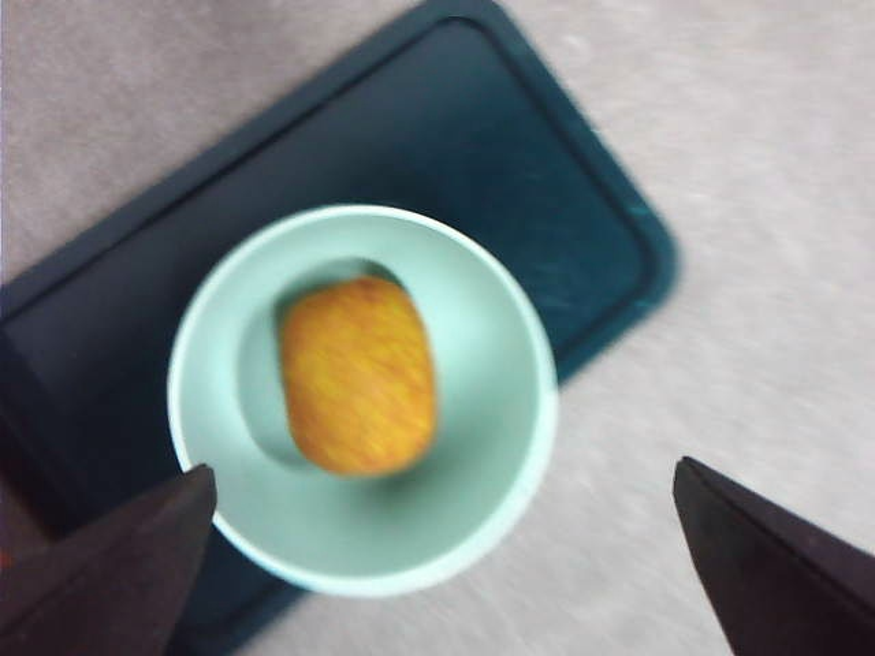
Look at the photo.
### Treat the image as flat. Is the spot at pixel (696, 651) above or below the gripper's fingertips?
below

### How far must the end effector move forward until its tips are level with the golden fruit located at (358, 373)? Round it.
0.09 metres

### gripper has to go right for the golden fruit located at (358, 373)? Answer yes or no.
no

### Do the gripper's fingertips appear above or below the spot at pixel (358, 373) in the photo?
below

